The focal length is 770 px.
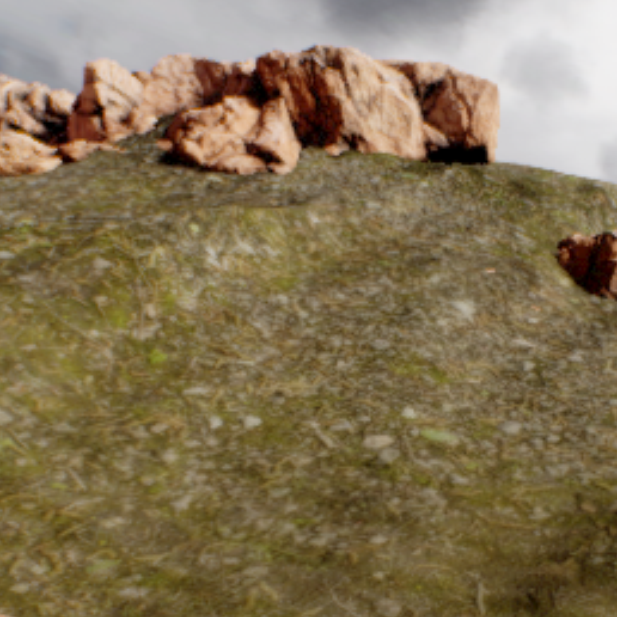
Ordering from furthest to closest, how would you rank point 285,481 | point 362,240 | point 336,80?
1. point 336,80
2. point 362,240
3. point 285,481

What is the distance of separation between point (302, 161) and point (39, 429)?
52717mm

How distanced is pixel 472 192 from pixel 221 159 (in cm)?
2398

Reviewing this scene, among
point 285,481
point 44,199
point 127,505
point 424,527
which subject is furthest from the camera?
point 44,199

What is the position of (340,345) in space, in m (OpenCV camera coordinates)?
(1.91, 2.10, 41.79)

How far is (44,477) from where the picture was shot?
93.0 feet

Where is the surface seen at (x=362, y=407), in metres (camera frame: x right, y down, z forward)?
(2.57, 4.62, 35.16)

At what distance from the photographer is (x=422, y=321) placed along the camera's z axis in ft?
147

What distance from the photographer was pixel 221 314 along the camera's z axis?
142 ft

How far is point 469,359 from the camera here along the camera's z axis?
41430 millimetres

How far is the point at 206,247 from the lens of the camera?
160ft

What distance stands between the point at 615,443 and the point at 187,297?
23.7 m

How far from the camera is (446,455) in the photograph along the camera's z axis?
30.6m

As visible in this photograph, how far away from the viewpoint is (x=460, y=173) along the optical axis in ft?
252

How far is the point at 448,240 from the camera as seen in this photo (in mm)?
61725

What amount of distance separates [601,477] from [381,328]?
18.2 metres

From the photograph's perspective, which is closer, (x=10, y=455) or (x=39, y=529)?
(x=39, y=529)

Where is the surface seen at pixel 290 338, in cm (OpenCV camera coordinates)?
(-74, 177, 4260)

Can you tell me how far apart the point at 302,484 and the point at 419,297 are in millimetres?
22227

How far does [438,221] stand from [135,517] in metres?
46.0

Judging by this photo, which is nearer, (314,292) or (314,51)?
(314,292)

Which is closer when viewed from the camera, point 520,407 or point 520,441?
point 520,441

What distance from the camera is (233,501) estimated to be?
27.6 metres
